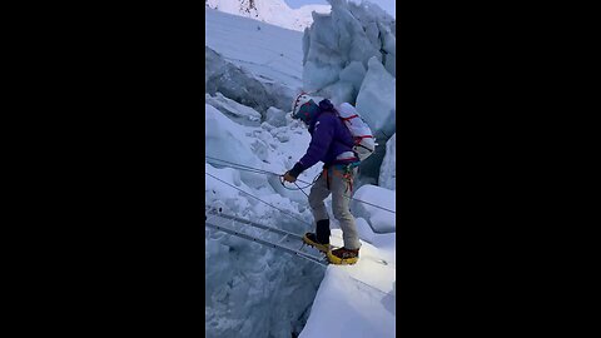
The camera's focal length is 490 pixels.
Physically, the backpack is about 59 cm in length.
The longest measurement of the climber is around 166 cm.
The actual distance between the climber at (331, 175) and the backpack at (357, 130) is close to 52 cm.
